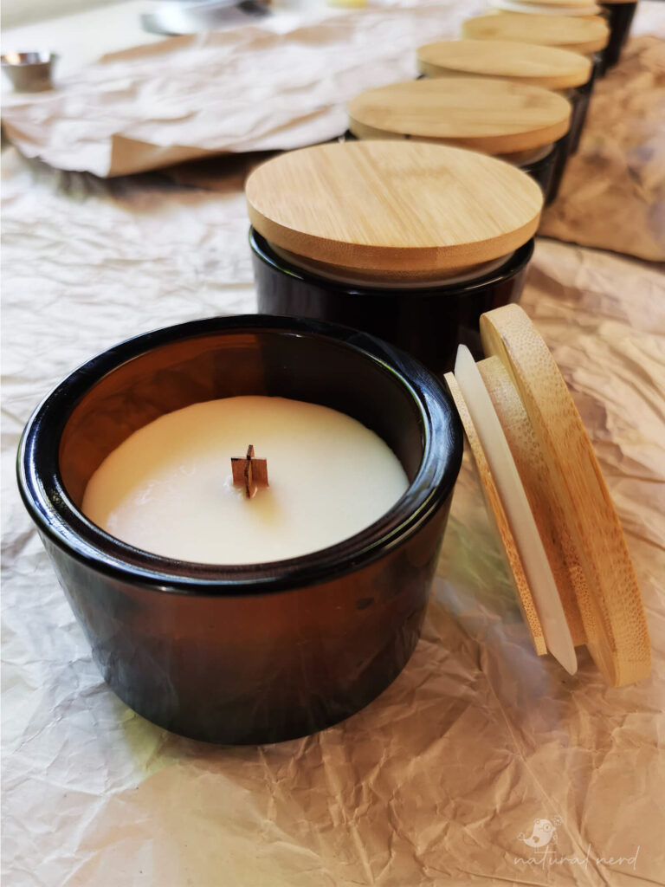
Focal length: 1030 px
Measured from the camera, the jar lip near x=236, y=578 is 21.4 cm away.
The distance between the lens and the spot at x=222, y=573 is 21.5 cm.
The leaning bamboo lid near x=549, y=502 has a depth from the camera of 24.3 cm.
